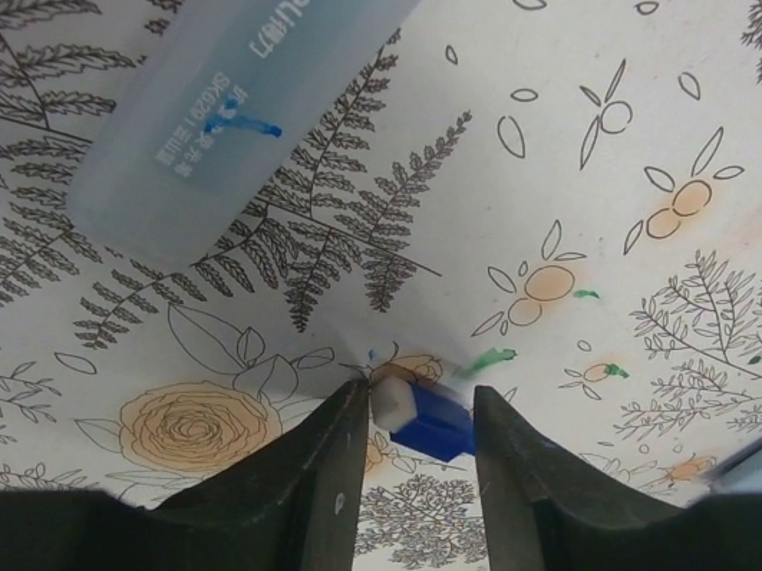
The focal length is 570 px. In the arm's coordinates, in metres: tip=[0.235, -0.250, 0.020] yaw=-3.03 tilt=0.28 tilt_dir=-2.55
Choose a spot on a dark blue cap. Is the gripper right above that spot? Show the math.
Dark blue cap: pixel (439, 425)
Spot straight below the gripper: (418, 394)
Error right in the image ≈ 0.005 m
Error up in the image ≈ -0.005 m
Image right, in the arm's axes = (cos(yaw), sin(yaw)) = (cos(-3.03), sin(-3.03)) = (-0.994, -0.111)
Image up, in the arm's axes = (-sin(yaw), cos(yaw)) = (0.111, -0.994)
Move = error right × image right + error up × image up = 0.005 × (-0.994, -0.111) + (-0.005) × (0.111, -0.994) = (-0.006, 0.004) m
Goal = tip + move = (0.235, -0.250) + (-0.006, 0.004) = (0.229, -0.246) m
Distance to move = √((-0.006)² + 0.004²) = 0.007 m
Lined up (within 0.02 m)? 0.007 < 0.02, so yes
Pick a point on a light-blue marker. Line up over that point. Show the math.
Light-blue marker: pixel (234, 93)
Spot straight below the gripper: (418, 394)
Error right in the image ≈ -0.029 m
Error up in the image ≈ 0.086 m
Image right, in the arm's axes = (cos(yaw), sin(yaw)) = (cos(-3.03), sin(-3.03)) = (-0.994, -0.111)
Image up, in the arm's axes = (-sin(yaw), cos(yaw)) = (0.111, -0.994)
Move = error right × image right + error up × image up = -0.029 × (-0.994, -0.111) + 0.086 × (0.111, -0.994) = (0.038, -0.082) m
Goal = tip + move = (0.235, -0.250) + (0.038, -0.082) = (0.273, -0.332) m
Distance to move = √(0.038² + (-0.082)²) = 0.090 m
Lined up before the move (within 0.02 m)? 0.090 ≥ 0.02, so no
